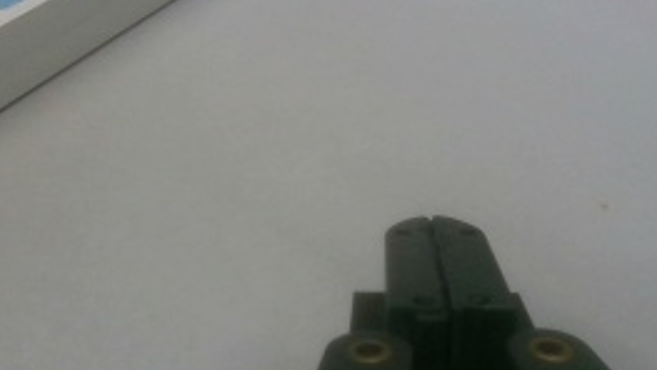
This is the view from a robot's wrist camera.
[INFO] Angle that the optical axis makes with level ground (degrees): 53
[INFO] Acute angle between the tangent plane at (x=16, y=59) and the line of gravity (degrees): 1
